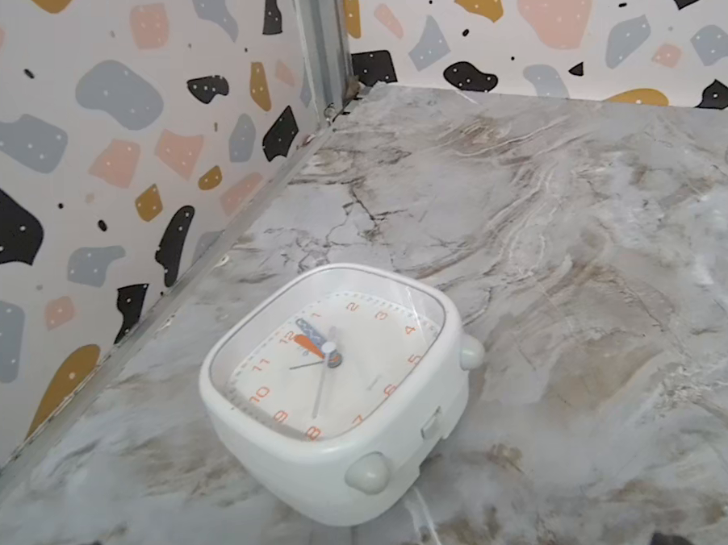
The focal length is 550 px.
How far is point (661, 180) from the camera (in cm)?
34.5
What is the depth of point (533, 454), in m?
0.217
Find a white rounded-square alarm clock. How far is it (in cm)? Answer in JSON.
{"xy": [336, 386], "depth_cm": 20.8}
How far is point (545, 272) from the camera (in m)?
0.293
